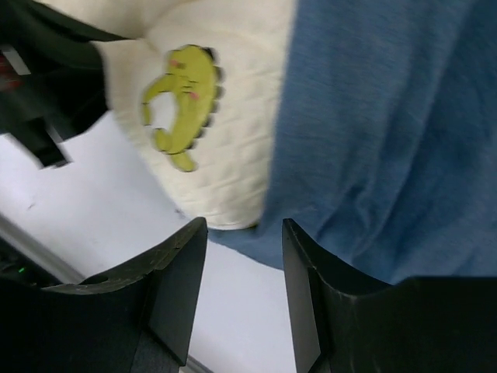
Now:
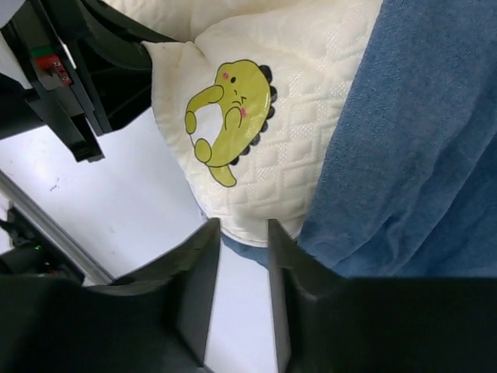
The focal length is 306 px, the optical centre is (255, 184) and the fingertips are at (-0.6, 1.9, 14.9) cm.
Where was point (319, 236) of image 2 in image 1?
[283, 211]
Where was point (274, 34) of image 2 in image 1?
[214, 16]
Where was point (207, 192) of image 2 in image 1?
[171, 180]
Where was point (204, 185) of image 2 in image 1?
[167, 173]
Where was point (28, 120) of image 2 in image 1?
out of view
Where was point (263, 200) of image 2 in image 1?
[224, 181]
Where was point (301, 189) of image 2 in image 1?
[258, 164]
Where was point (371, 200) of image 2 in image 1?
[326, 169]
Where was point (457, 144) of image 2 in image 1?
[403, 106]
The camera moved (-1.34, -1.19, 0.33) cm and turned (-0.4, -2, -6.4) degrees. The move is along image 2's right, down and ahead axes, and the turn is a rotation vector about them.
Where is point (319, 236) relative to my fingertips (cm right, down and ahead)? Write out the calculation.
Match in image 1: (283, 211)
Lens distortion: small
Corrected for the turn = (283, 211) rotated by (0.4, 2, 6.4) degrees = (291, 213)
Parallax in x = 291 - 319 = -28 px
Pixels from centre = 291 - 255 = 36 px
Depth = (focal length × move right - pixels from centre × move ahead) / parallax = (306 × (-1.34) - 36 × 0.33) / (-28) = (-410.04 - 11.88) / (-28) = -421.92 / (-28) = 15.1 cm
Right of the camera = (x - centre x) × depth / focal length = (319 - 255) × 15.1 / 306 = 3.2 cm
Down from the camera = (y - centre y) × depth / focal length = (236 - 184) × 15.1 / 306 = 2.6 cm
Offset = (right, down, depth) - fingertips = (3.2, 2.6, 15.1) - (-0.6, 1.9, 14.9) = (3.8, 0.7, 0.2) cm
Would the fingertips close on that exact spot? maybe
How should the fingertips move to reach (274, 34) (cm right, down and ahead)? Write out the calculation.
Match in image 1: (214, 16)
Lens distortion: small
Corrected for the turn = (214, 16) rotated by (0.4, 2, 6.4) degrees = (244, 11)
Parallax in x = 244 - 274 = -30 px
Pixels from centre = 244 - 255 = -11 px
Depth = (focal length × move right - pixels from centre × move ahead) / parallax = (306 × (-1.34) - (-11) × 0.33) / (-30) = (-410.04 - (-3.63)) / (-30) = -406.41 / (-30) = 13.5 cm
Right of the camera = (x - centre x) × depth / focal length = (274 - 255) × 13.5 / 306 = 0.8 cm
Down from the camera = (y - centre y) × depth / focal length = (34 - 184) × 13.5 / 306 = -6.6 cm
Offset = (right, down, depth) - fingertips = (0.8, -6.6, 13.5) - (-0.6, 1.9, 14.9) = (1.4, -8.5, -1.4) cm
Would the fingertips close on that exact spot? no
